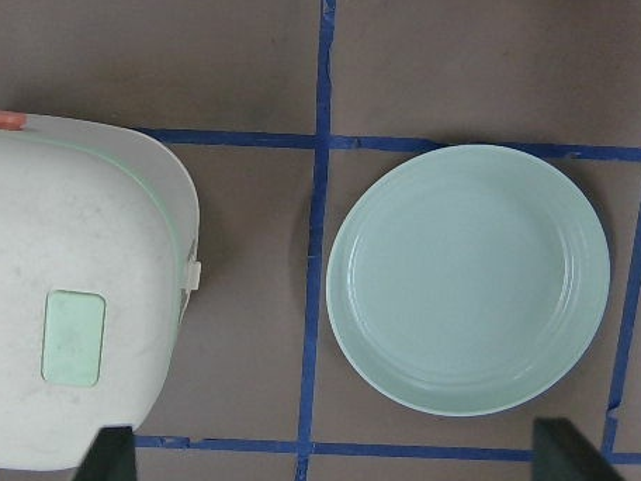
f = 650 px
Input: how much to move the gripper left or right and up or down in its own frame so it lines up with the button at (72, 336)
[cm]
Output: Left: 10.8 centimetres and down: 2.0 centimetres
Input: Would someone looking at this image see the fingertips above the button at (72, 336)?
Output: No
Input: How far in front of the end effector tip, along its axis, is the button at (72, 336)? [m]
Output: Approximately 0.137 metres
